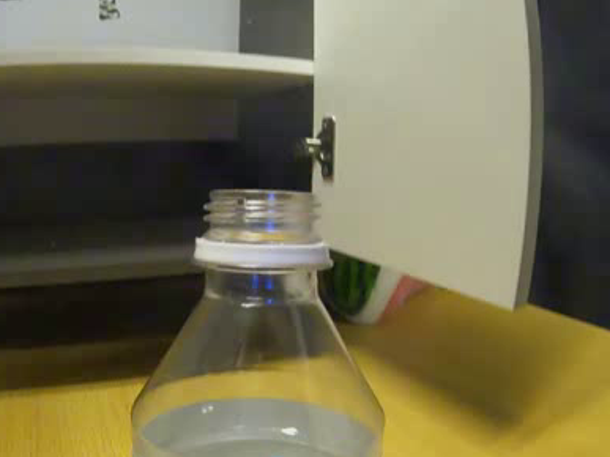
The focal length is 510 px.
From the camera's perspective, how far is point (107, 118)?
612 mm

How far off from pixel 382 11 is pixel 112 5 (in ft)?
1.397

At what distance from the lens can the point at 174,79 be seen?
18.97 inches

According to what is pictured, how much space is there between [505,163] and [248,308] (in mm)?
216

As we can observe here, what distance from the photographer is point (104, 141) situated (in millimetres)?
614

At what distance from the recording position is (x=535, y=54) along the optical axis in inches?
9.82

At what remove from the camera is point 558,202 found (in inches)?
39.06

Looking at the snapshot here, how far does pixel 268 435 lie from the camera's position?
0.319ft

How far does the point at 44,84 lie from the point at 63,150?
15.5cm

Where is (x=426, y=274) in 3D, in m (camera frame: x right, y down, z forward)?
(0.084, 0.036, 0.340)

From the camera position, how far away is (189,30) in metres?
0.658

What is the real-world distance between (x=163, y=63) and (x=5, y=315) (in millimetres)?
404

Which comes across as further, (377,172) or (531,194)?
(377,172)

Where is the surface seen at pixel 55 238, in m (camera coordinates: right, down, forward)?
(-0.258, 0.009, 0.479)

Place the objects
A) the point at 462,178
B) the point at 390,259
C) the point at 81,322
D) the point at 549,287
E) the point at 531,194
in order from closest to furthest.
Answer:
the point at 531,194
the point at 462,178
the point at 390,259
the point at 81,322
the point at 549,287

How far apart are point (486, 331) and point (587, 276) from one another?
51.4cm

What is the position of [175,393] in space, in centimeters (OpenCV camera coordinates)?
(-2.9, 4.2, 10.4)

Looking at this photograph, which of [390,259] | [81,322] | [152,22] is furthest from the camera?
[152,22]

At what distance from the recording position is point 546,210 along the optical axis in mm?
1024

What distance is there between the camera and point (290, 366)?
0.106 metres

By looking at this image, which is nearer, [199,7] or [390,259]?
[390,259]

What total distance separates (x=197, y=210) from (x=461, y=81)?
466 millimetres

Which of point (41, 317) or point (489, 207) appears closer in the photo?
point (489, 207)
